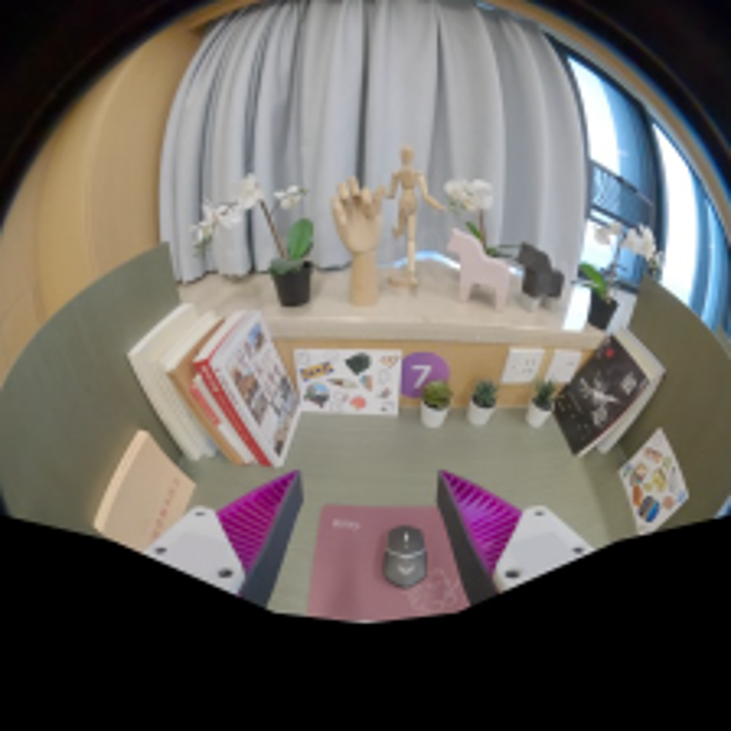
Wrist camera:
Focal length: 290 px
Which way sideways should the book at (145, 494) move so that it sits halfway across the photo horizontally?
Right
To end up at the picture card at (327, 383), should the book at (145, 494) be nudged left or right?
Right
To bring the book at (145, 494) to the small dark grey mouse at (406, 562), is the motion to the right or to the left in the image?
Right
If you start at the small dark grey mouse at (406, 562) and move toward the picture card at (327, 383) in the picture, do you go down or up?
Up
